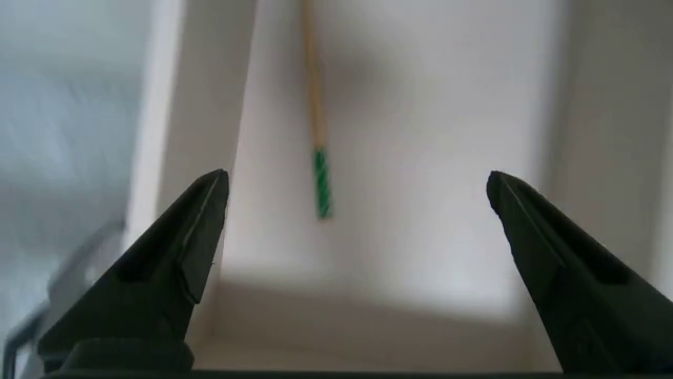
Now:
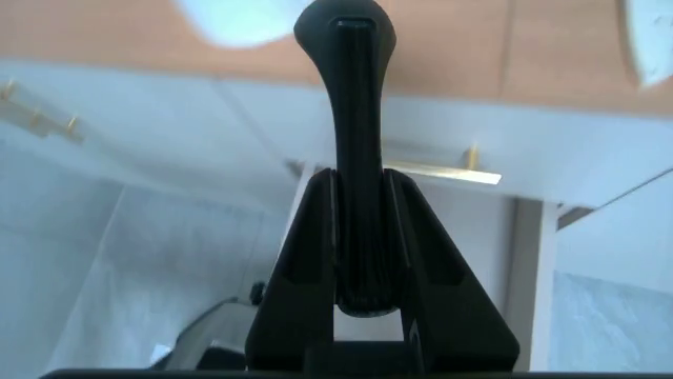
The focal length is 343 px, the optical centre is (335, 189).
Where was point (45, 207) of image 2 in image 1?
out of view
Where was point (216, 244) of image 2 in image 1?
[102, 156]
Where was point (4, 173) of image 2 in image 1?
out of view
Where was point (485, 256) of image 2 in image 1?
[504, 130]
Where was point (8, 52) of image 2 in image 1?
out of view
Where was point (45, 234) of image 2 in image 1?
out of view
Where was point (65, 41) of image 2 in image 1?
out of view
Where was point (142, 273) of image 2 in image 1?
out of view
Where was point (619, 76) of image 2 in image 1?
out of view
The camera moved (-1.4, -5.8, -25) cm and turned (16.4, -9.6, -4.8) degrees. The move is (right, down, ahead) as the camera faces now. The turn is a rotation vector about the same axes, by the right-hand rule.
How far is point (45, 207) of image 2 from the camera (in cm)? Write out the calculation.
Same point in image 1: out of view, so can't triangulate
Depth by eye ≈ 98.4 cm
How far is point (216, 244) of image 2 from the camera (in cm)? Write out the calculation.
Same point in image 1: (102, 156)
Lens distortion: small
Without the rotation = (102, 156) rotated by (-16.4, 9.6, 4.8) degrees = (176, 238)
Shift in x = 176 - 216 = -40 px
Pixels from centre = 176 - 335 = -159 px
Depth = (focal length * move right - pixels from centre * move ahead) / shift = (343 * (-1.4) - (-159) * (-25)) / (-40) = (-480.2 - 3975) / (-40) = -4455.2 / (-40) = 111.4 cm
